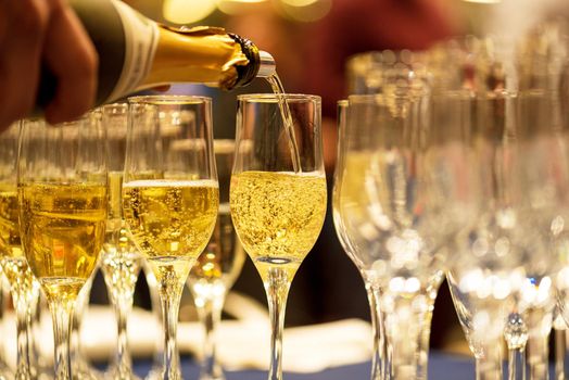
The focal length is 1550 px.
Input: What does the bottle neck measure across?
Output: The width across the bottle neck works out to 3.5 cm.
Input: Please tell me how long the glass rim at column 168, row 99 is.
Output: The estimated length of the glass rim at column 168, row 99 is 5.4 cm.
